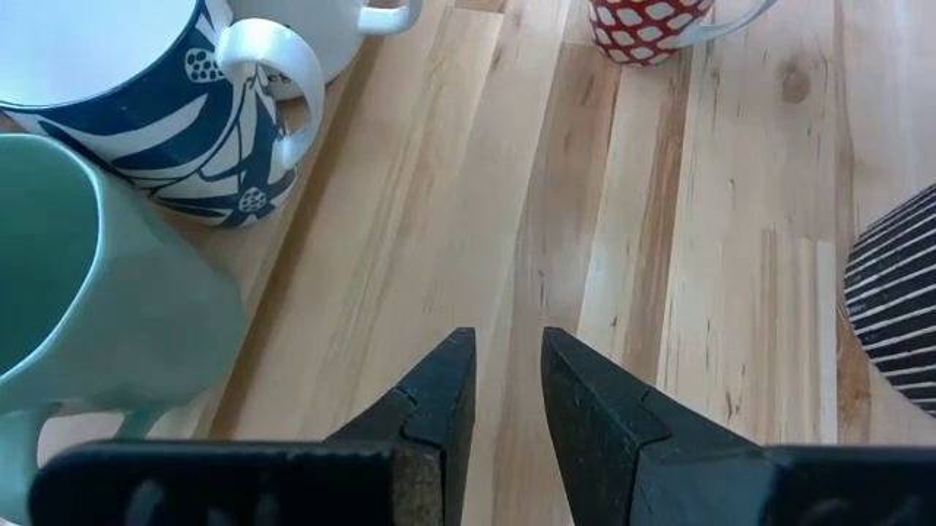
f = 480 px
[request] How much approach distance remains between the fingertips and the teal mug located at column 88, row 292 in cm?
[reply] 2.3 cm.
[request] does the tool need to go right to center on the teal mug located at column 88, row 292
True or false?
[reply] False.
